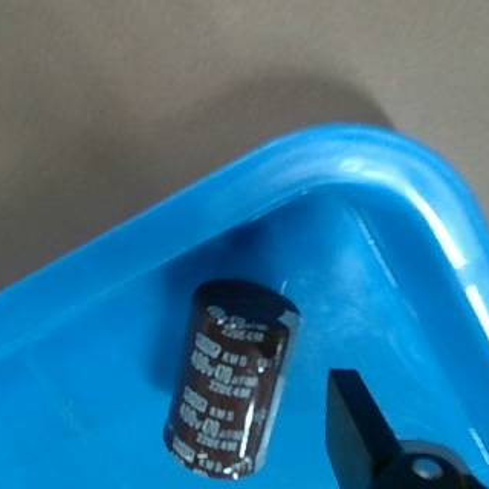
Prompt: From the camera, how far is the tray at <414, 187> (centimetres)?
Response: That's 14 centimetres.

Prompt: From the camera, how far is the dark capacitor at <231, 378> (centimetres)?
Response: That's 15 centimetres.

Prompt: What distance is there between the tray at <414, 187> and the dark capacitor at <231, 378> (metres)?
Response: approx 0.07 metres

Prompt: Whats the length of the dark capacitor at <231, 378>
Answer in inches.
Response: I make the dark capacitor at <231, 378> about 2 inches.

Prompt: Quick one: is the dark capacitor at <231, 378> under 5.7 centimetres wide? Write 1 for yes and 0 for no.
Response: 1

